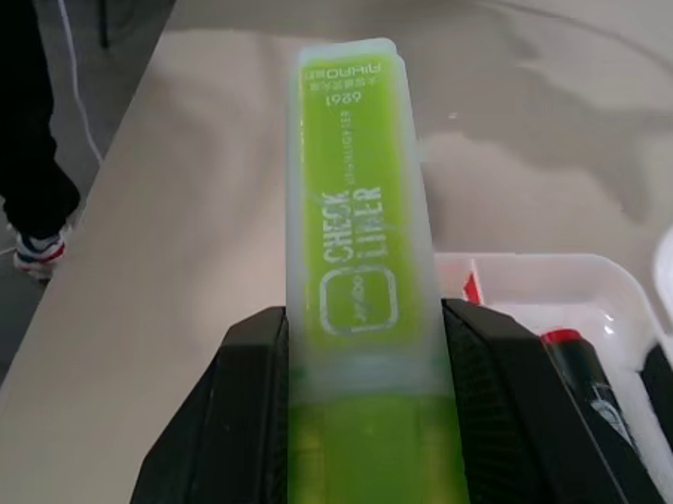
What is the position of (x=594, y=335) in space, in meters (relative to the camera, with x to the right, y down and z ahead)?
(0.076, 0.025, 0.173)

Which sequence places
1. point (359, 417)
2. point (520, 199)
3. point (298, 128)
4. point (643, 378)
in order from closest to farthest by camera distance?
point (359, 417) → point (298, 128) → point (643, 378) → point (520, 199)

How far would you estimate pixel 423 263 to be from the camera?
0.316 ft

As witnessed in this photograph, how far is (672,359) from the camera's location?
0.531 feet

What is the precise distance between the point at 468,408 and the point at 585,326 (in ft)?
0.372

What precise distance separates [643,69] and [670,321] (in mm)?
173

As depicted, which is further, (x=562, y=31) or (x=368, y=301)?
(x=562, y=31)

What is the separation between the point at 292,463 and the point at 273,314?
24 mm

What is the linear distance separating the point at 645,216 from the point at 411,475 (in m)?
0.174

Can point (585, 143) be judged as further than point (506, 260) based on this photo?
Yes

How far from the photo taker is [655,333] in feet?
0.552

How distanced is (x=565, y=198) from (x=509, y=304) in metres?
0.062

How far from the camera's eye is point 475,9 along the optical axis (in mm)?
345

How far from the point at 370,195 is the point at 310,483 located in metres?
0.050

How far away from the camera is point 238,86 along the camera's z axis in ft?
0.933

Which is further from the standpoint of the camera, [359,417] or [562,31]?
[562,31]

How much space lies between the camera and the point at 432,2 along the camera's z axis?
0.353m

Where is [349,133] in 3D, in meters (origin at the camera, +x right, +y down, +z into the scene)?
(0.002, -0.023, 0.114)

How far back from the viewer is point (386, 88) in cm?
12.0

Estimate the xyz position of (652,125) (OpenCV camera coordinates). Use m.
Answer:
(0.137, -0.055, 0.259)

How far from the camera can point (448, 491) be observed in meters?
0.077

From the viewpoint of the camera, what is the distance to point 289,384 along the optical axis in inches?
3.39

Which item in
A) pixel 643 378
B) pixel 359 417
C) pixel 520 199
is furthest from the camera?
pixel 520 199
